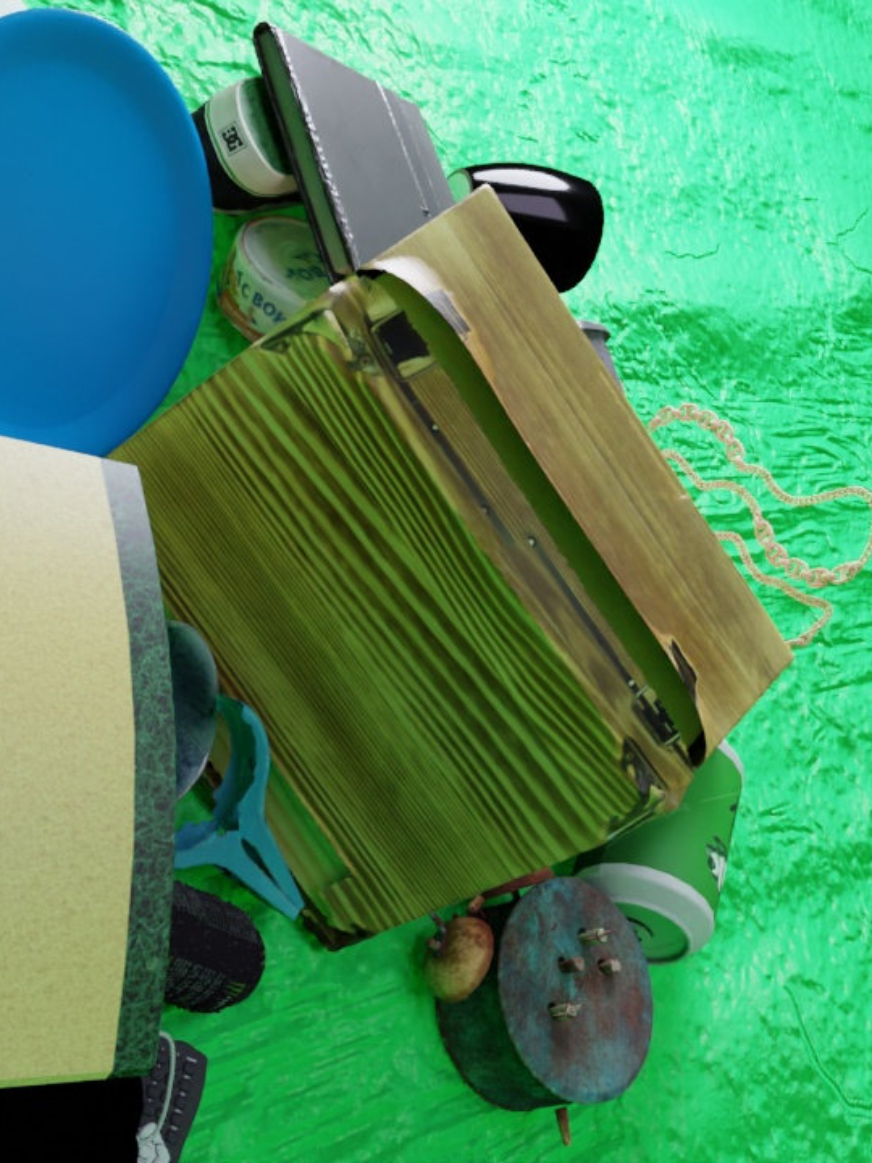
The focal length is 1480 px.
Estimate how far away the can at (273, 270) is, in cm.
88.0
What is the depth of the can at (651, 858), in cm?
91.0
